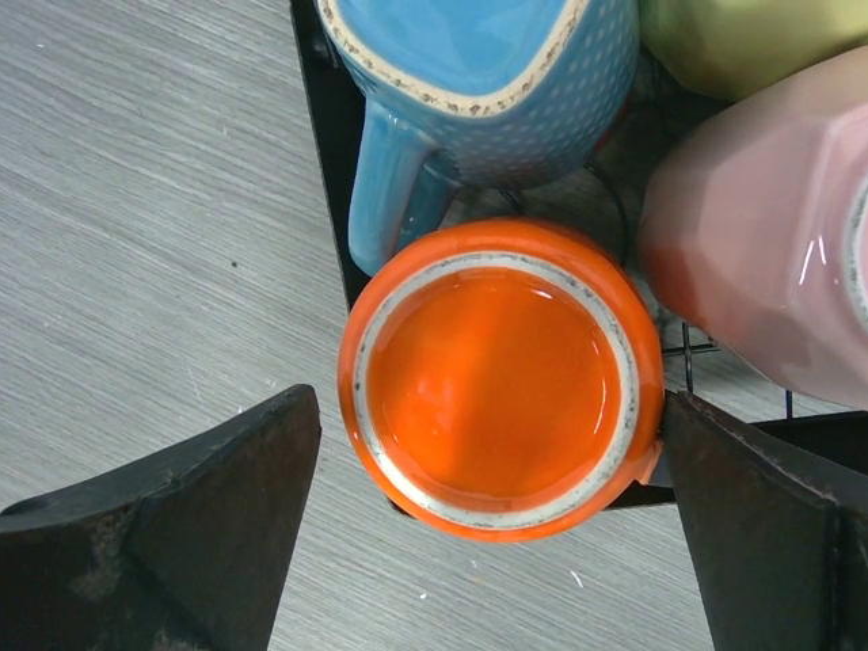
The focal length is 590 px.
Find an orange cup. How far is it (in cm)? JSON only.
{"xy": [501, 362], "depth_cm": 14.0}
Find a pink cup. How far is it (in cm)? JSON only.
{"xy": [860, 227], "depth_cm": 9.6}
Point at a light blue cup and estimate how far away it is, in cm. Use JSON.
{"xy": [492, 77], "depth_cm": 10.9}
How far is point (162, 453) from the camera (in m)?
0.098
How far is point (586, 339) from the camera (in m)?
0.136
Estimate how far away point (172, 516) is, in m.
0.083
